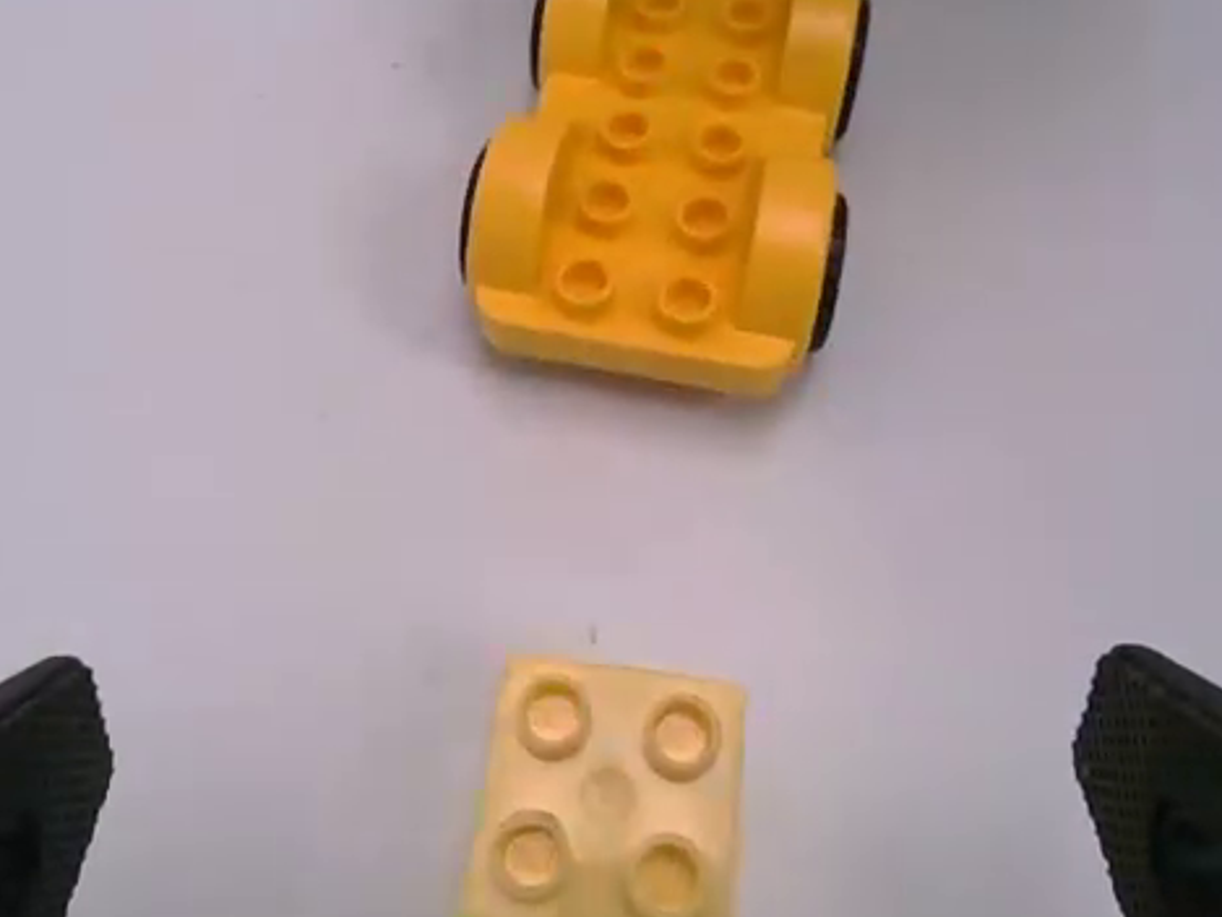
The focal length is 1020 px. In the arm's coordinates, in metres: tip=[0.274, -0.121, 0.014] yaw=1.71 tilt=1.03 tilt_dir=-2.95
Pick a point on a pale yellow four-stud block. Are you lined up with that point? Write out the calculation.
Pale yellow four-stud block: at (605, 814)
Going straight down, the gripper lands at: (618, 776)
Error right in the image ≈ -0.002 m
Error up in the image ≈ -0.005 m
Image right, in the arm's axes = (cos(yaw), sin(yaw)) = (cos(1.71), sin(1.71)) = (-0.139, 0.990)
Image up, in the arm's axes = (-sin(yaw), cos(yaw)) = (-0.990, -0.139)
Move = error right × image right + error up × image up = -0.002 × (-0.139, 0.990) + (-0.005) × (-0.990, -0.139) = (0.005, -0.001) m
Target = tip + move = (0.274, -0.121) + (0.005, -0.001) = (0.279, -0.122) m
Distance to move = √(0.005² + (-0.001)²) = 0.005 m
Lined up (within 0.02 m)? 0.005 < 0.02, so yes
